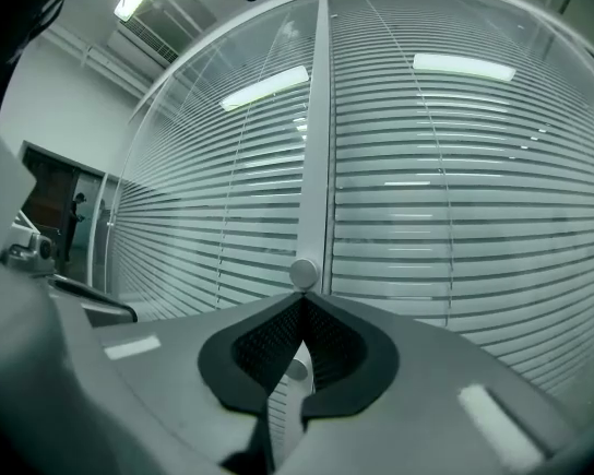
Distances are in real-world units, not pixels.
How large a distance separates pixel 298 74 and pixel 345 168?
25.7 cm

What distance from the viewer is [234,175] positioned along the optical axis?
0.922 ft

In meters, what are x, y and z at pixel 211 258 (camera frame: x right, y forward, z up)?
(-0.156, 0.286, -0.040)

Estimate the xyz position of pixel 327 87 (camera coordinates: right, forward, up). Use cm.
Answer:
(4.3, 18.8, 22.6)

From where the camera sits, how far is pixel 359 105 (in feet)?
0.645

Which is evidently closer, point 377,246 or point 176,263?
point 377,246

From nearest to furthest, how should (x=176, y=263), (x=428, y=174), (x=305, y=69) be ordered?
1. (x=428, y=174)
2. (x=305, y=69)
3. (x=176, y=263)

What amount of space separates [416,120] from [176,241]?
507mm

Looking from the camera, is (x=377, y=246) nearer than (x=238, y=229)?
Yes

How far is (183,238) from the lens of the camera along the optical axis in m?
0.326

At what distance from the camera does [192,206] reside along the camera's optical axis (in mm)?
323

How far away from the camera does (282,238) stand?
0.232 metres

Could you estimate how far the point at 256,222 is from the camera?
252 millimetres

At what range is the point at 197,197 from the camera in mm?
320

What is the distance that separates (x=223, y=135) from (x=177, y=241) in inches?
10.20

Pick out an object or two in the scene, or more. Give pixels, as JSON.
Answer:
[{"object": "dark doorway", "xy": [52, 204]}]

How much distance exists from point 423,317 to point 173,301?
1.513 feet

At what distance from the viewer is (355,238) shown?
0.191 metres
